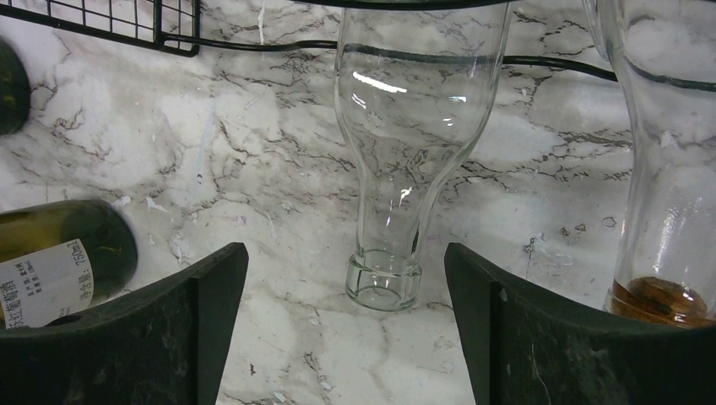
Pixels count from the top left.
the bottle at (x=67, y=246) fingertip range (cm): 17.3
